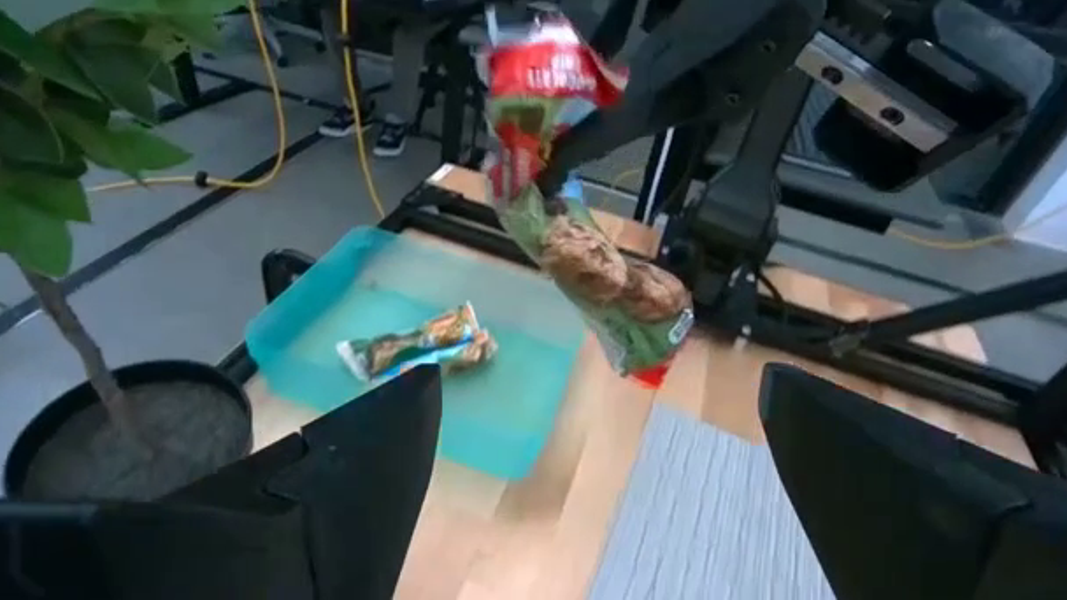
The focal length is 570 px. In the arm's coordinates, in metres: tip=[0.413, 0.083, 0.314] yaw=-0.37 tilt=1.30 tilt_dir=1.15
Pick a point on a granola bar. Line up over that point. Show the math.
Granola bar: pixel (601, 281)
Where the gripper would land: below the picture
Offset right in the picture ~ 0.012 m
Offset up in the picture ~ 0.057 m
Picture right, in the arm's axes = (cos(yaw), sin(yaw)) = (cos(-0.37), sin(-0.37)) = (0.932, -0.362)
Picture up, in the arm's axes = (-sin(yaw), cos(yaw)) = (0.362, 0.932)
Move = offset right * picture right + offset up * picture up = 0.012 * (0.932, -0.362) + 0.057 * (0.362, 0.932) = (0.032, 0.049) m
Target = tip + move = (0.413, 0.083) + (0.032, 0.049) = (0.445, 0.132) m
Distance to move = sqrt(0.032**2 + 0.049**2) = 0.059 m
Lined up to begin with (within 0.02 m)? 0.059 >= 0.02, so no
